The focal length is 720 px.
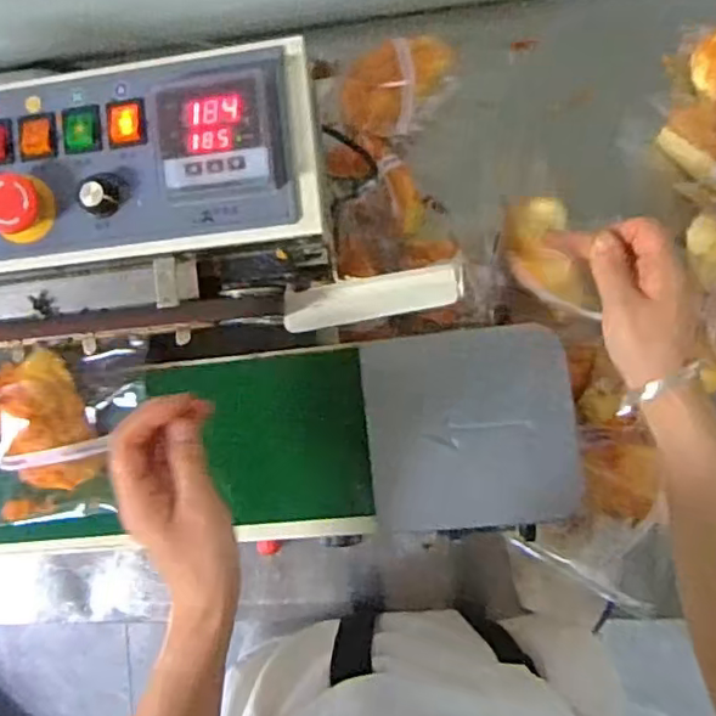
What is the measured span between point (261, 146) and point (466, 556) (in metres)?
0.459

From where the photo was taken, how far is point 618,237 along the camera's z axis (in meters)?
0.520

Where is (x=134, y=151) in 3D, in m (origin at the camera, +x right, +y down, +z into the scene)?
(-0.149, -0.137, 0.457)

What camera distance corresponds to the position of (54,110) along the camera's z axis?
458mm

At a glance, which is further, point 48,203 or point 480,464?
point 480,464

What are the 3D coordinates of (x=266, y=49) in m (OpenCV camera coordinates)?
(-0.062, -0.201, 0.463)

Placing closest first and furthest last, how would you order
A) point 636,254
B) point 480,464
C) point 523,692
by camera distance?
point 523,692, point 636,254, point 480,464

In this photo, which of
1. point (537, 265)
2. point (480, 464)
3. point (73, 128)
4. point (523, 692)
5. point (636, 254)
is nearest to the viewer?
point (523, 692)

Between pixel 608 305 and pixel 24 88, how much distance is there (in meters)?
0.421

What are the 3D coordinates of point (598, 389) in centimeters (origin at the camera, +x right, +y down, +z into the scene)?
(20.2, 2.7, 65.4)

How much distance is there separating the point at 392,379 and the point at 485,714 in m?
0.255

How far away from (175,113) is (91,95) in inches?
2.59

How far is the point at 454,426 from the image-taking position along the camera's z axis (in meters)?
0.569

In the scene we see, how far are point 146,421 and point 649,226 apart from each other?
0.359 metres

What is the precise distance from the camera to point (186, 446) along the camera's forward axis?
433 mm

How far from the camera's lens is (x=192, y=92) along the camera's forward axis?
449mm

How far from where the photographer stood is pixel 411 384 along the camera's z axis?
570 millimetres

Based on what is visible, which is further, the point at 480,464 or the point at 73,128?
the point at 480,464

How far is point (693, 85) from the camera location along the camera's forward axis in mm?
680

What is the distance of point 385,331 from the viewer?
0.661 metres

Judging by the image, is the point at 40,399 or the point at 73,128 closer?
the point at 73,128

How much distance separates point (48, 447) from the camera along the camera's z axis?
0.531 meters

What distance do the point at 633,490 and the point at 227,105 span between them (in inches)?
17.88
